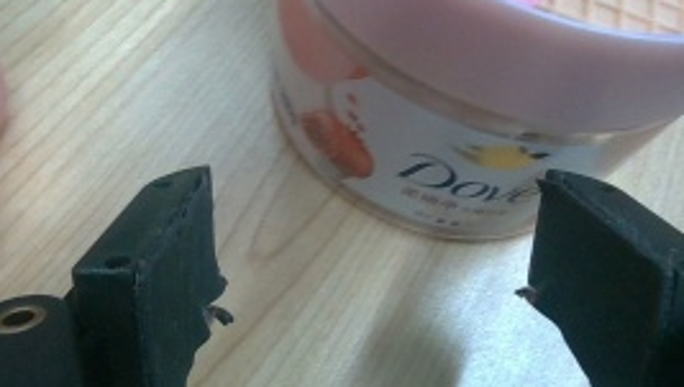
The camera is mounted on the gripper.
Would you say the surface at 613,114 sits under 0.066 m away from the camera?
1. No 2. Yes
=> 1.
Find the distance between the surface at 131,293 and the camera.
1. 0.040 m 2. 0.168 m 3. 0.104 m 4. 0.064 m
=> 4.
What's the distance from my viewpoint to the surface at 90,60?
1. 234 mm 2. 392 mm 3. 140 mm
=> 3.
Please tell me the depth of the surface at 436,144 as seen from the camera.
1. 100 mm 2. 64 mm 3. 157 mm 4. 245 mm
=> 1.
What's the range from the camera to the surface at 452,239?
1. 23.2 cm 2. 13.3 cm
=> 2.
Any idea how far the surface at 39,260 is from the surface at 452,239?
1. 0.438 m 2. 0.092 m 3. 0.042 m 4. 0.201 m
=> 2.
